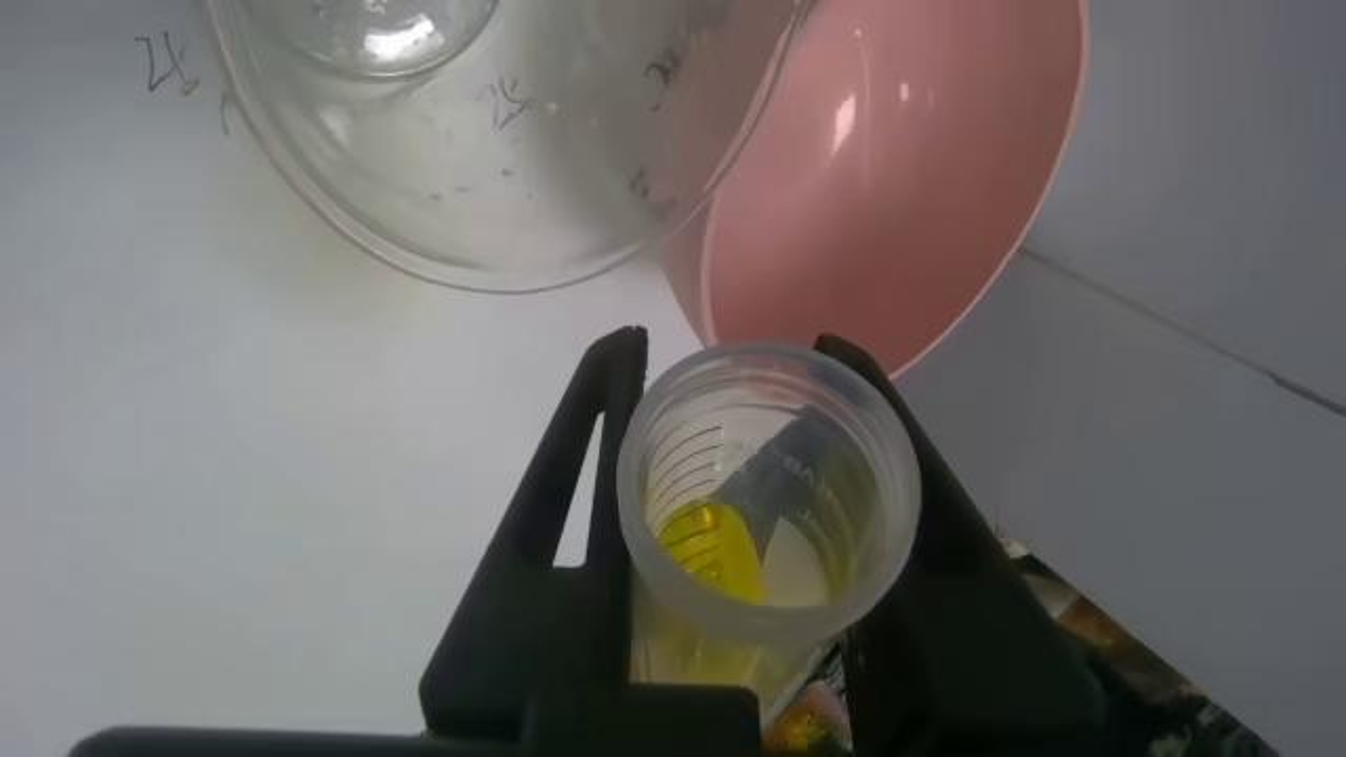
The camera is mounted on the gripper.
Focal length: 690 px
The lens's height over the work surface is 195 mm.
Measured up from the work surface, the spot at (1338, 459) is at 180 mm.
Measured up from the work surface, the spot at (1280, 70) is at 102 mm.
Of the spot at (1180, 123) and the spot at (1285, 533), the spot at (1180, 123) is lower.
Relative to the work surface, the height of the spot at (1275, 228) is 119 mm.
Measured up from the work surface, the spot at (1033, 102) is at 64 mm.
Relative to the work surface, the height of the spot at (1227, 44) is 84 mm.
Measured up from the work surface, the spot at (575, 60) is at 0 mm.
